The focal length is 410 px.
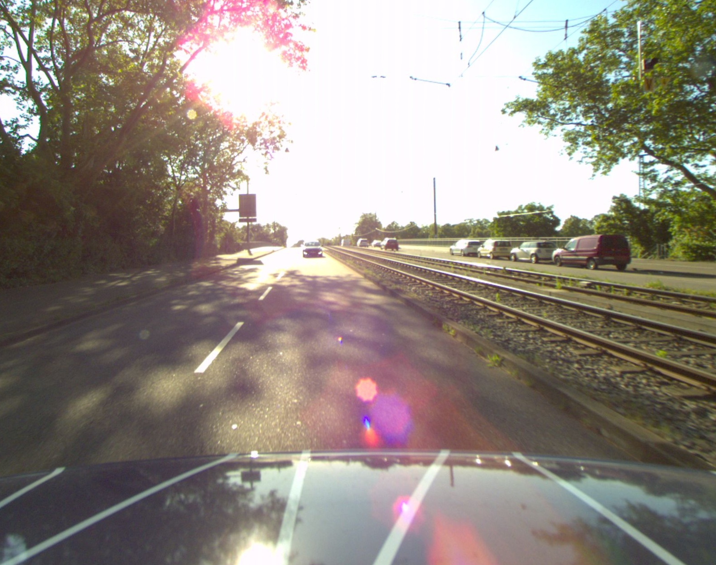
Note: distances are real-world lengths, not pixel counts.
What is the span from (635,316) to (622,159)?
20.0m

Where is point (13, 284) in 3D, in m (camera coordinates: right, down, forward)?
(-10.74, 0.11, 11.47)

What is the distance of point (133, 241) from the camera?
2049 centimetres

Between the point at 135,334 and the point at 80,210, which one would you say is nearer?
the point at 135,334

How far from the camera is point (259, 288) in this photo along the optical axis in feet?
47.0

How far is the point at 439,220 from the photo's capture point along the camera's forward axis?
68.5 metres

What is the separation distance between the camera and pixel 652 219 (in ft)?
99.9

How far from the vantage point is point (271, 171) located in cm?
3874

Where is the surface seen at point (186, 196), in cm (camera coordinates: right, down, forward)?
(-1383, -682, 3058)

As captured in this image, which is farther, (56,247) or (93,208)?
(93,208)

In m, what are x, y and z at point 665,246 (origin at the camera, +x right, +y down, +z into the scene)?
(19.61, -2.51, 29.61)

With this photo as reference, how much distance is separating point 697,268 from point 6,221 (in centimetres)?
2888

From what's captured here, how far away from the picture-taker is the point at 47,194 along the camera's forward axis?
11572mm

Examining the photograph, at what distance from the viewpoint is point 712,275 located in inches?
737

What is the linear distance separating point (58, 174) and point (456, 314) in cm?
1542

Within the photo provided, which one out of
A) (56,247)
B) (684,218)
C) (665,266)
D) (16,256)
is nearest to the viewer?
(16,256)

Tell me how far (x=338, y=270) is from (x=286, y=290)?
24.8 feet

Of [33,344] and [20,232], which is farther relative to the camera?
[20,232]

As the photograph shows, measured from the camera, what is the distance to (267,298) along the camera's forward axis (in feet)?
38.0

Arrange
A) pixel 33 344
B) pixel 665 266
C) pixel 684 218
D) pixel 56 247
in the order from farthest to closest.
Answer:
1. pixel 684 218
2. pixel 665 266
3. pixel 56 247
4. pixel 33 344

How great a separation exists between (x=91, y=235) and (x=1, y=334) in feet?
40.0

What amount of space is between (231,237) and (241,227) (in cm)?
270

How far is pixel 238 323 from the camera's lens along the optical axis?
8277 millimetres
